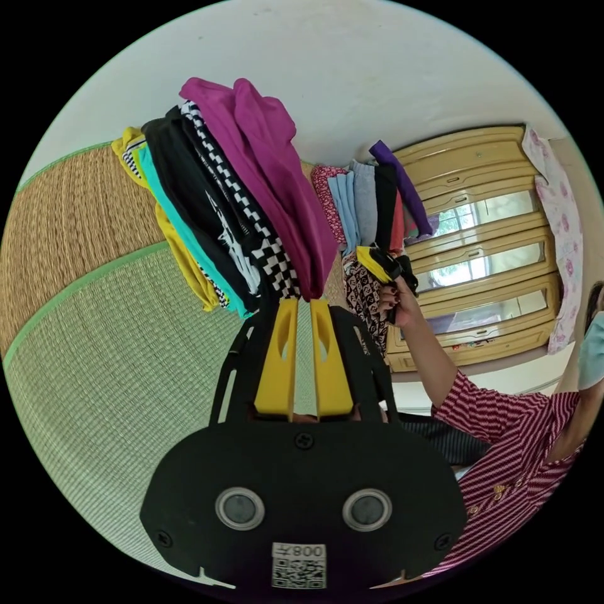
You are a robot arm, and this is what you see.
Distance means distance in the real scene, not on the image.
The estimated distance from the spot at (189, 404) to the spot at (235, 175) is 13in.
In the depth comparison of the spot at (216, 335) and the spot at (235, 175), the closer one is the spot at (235, 175).
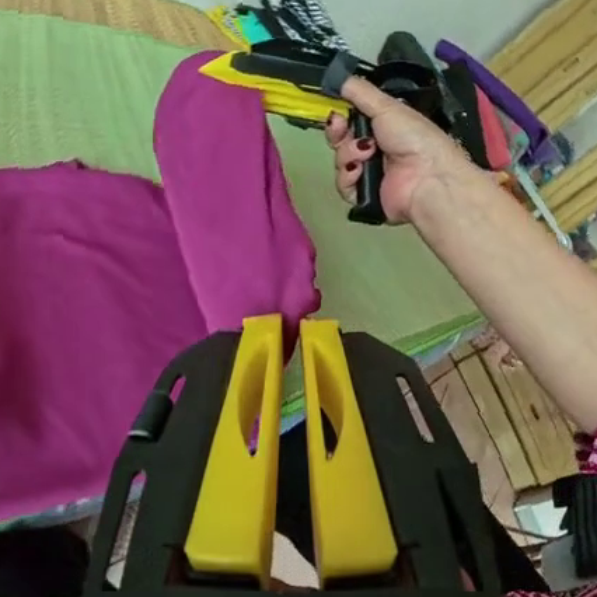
The estimated distance from the spot at (95, 292) to the spot at (111, 244) is 3in.
In the depth comparison of the spot at (32, 266) and the spot at (111, 244), the closer one is the spot at (32, 266).
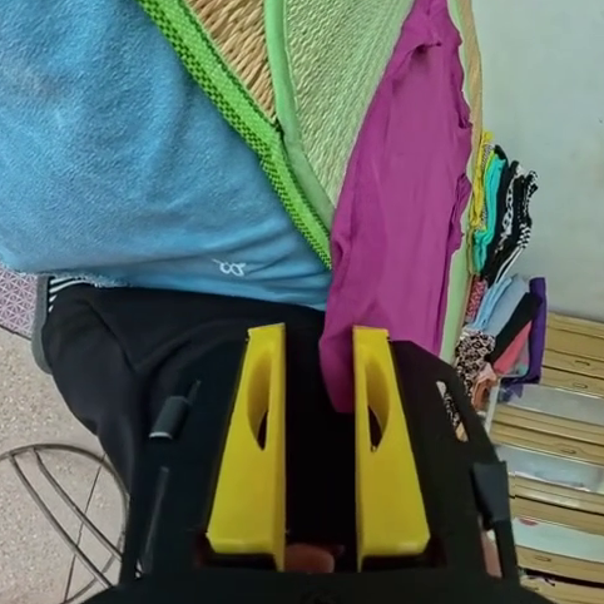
The estimated distance from the spot at (584, 147) to the spot at (85, 442) is 87in.
In the depth comparison of the spot at (595, 248) and the spot at (169, 211), the closer one is the spot at (169, 211).
